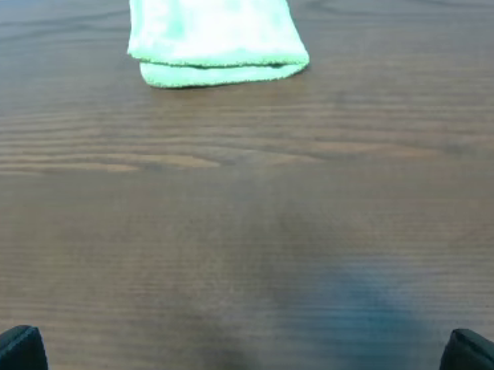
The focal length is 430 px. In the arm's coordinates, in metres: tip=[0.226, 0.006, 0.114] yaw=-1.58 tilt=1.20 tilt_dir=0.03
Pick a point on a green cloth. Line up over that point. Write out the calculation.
Green cloth: at (213, 37)
Spot straight below the gripper: below the image
Error right in the image ≈ -0.030 m
Error up in the image ≈ 0.317 m
Image right, in the arm's axes = (cos(yaw), sin(yaw)) = (cos(-1.58), sin(-1.58)) = (-0.009, -1.000)
Image up, in the arm's axes = (-sin(yaw), cos(yaw)) = (1.000, -0.009)
Move = error right * image right + error up * image up = -0.030 * (-0.009, -1.000) + 0.317 * (1.000, -0.009) = (0.317, 0.027) m
Target = tip + move = (0.226, 0.006) + (0.317, 0.027) = (0.543, 0.033) m
Distance to move = sqrt(0.317^2 + 0.027^2) = 0.318 m
Lined up to begin with (within 0.02 m)? 0.318 >= 0.02, so no
